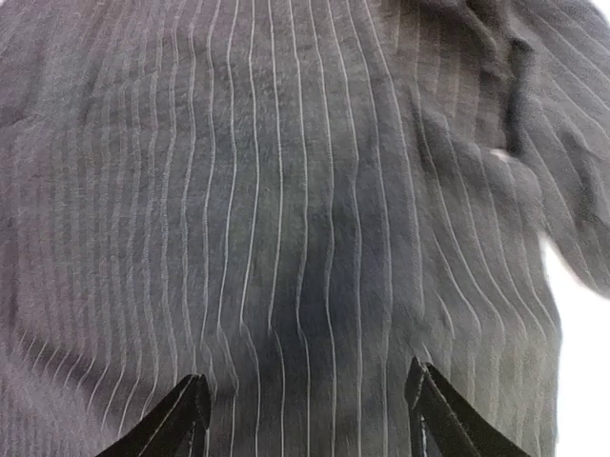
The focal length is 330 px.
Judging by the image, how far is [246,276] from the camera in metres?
0.149

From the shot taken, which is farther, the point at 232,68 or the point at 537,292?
the point at 232,68

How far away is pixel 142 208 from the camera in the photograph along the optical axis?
160 mm

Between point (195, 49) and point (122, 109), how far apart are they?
0.057m

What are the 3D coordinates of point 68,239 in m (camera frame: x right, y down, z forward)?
(-0.140, 0.008, 0.167)

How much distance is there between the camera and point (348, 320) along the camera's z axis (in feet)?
0.463

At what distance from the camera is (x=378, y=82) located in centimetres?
15.6

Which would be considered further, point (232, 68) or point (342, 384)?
point (232, 68)

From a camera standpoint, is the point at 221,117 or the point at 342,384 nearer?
the point at 342,384

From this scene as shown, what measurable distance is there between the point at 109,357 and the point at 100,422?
0.049 m

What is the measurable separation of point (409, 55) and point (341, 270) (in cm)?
12.3

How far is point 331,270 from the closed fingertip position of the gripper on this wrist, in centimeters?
6.2

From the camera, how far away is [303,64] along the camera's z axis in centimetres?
16.1

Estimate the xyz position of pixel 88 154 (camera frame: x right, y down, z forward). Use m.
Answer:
(-0.129, -0.044, 0.171)

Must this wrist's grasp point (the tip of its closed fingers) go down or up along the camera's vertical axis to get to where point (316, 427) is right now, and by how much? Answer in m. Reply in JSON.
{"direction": "down", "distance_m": 0.045}

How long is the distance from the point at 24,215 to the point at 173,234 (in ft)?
0.442

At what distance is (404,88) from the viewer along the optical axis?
0.156 meters

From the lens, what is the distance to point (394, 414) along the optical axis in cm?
13.3

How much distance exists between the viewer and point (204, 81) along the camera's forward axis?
166mm

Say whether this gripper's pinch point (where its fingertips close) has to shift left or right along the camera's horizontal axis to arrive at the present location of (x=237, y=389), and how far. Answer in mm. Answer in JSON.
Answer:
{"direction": "left", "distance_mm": 30}

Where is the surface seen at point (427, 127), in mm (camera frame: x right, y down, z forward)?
(65, -49, 150)

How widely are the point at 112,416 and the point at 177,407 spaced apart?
0.128 metres

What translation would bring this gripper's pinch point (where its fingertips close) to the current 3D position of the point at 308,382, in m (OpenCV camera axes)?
(0.004, 0.020, 0.047)

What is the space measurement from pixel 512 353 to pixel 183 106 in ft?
0.719

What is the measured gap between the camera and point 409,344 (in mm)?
136
